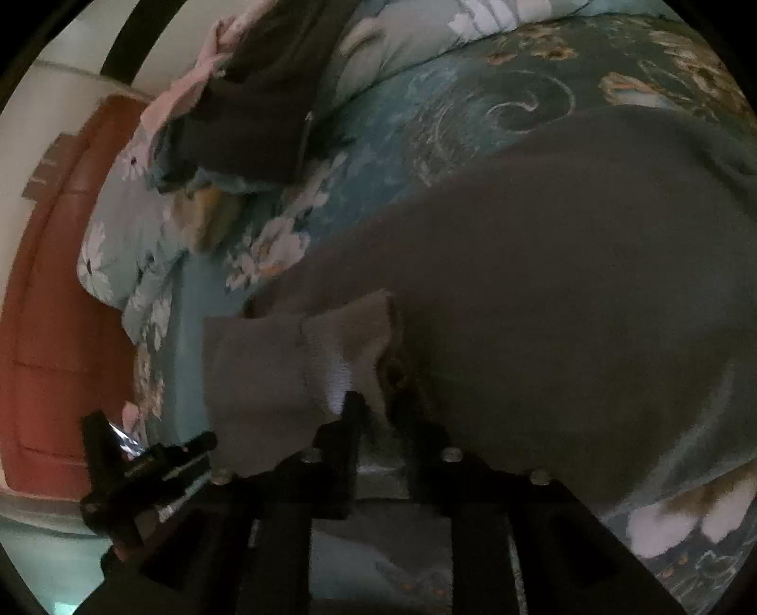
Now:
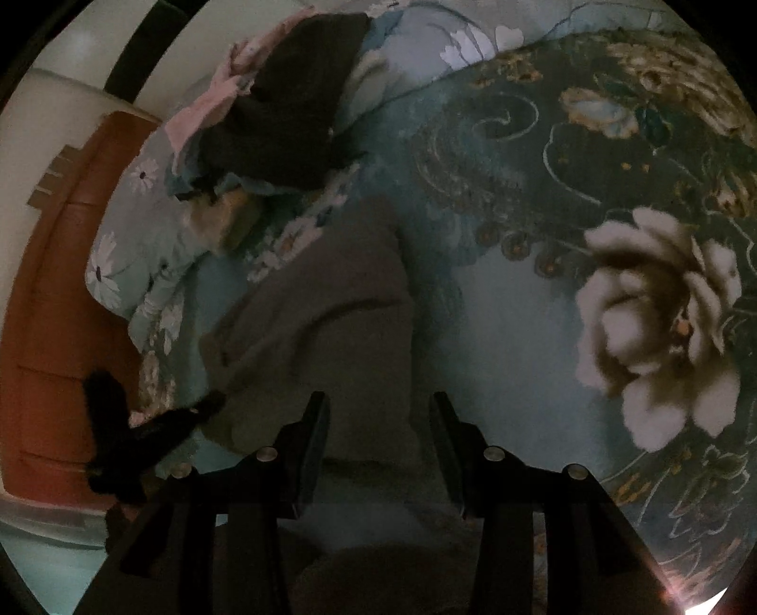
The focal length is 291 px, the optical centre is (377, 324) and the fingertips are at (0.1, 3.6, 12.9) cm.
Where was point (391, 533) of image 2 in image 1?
[361, 584]
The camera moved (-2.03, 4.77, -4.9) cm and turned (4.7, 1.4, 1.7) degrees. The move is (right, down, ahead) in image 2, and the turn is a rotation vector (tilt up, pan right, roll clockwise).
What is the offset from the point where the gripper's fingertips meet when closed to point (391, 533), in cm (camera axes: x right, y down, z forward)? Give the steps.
Same point in image 1: (361, 584)
Lens distortion: too large to triangulate
Depth: about 19.1 cm
Right of the camera: about 1.1 cm
Down from the camera: about 17.0 cm
Offset = (right, down, depth) - fingertips = (1.1, 17.0, 19.1) - (0.1, 3.6, 12.9) = (1.0, 13.4, 6.2) cm
Between the fingers? no
